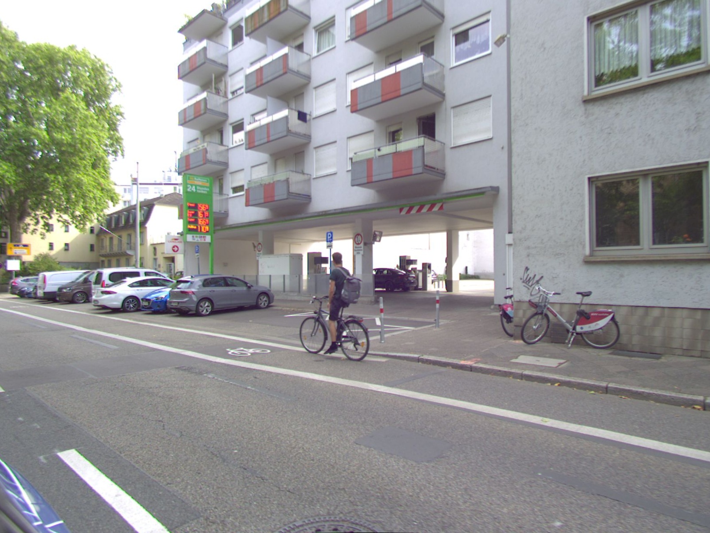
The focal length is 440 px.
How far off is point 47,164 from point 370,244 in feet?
136

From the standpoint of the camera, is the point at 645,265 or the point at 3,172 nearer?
the point at 645,265

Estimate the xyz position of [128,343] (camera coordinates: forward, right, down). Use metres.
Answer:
(10.05, -5.04, 1.67)

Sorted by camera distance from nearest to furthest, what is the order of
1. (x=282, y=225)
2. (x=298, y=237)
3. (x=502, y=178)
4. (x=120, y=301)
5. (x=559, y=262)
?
(x=559, y=262) → (x=502, y=178) → (x=120, y=301) → (x=282, y=225) → (x=298, y=237)

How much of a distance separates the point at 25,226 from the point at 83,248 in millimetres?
11031

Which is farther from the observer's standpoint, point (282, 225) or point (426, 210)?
point (282, 225)

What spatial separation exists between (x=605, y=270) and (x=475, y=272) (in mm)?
53772

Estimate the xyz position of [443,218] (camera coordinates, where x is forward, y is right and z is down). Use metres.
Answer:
(20.29, 4.12, -2.15)

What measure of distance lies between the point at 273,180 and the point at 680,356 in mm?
18021

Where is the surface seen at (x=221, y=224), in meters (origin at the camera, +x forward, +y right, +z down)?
(26.85, -8.01, -2.48)

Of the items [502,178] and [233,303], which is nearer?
[502,178]

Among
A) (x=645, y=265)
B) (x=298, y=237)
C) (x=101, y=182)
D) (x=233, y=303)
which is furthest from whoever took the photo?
(x=101, y=182)

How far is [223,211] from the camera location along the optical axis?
26.2m

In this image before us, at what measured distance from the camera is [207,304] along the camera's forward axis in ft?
54.6

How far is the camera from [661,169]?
7.24 metres

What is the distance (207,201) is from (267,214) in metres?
3.05

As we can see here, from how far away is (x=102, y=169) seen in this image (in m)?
54.9

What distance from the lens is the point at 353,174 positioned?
19216mm

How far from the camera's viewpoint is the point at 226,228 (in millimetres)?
25319

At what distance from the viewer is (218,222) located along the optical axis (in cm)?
2711

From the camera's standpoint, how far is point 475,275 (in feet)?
197

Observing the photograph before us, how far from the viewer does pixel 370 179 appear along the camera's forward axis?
652 inches

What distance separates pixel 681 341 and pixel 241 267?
29.6 meters
